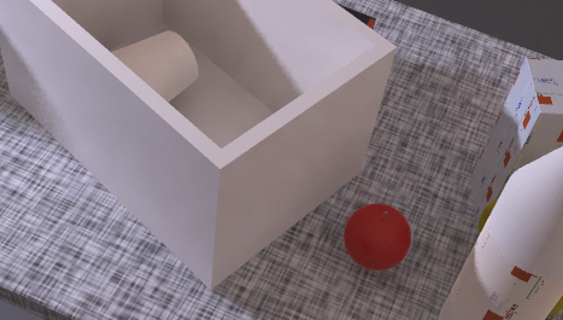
Question: Say the depth of the bottle located at (x=540, y=233).
Answer: About 553 mm

Question: What's the depth to the spot at pixel (x=244, y=40)?
Answer: About 822 mm

Question: Is the spot at pixel (x=19, y=6) more distant from the camera than 1000 mm?
Answer: No

Question: I need to know if the spot at pixel (x=345, y=232) is closer than 450 mm to the camera.
Answer: No

Question: From where this photo was taken, how far away is the spot at pixel (x=109, y=33)?
Answer: About 864 mm

Question: When you look at this picture and think about how far things are from the camera, which would you say is nearer, the spot at pixel (x=298, y=157) or the spot at pixel (x=135, y=30)?
Answer: The spot at pixel (x=298, y=157)

Question: Camera distance of the spot at pixel (x=60, y=13)?
Answer: About 669 mm

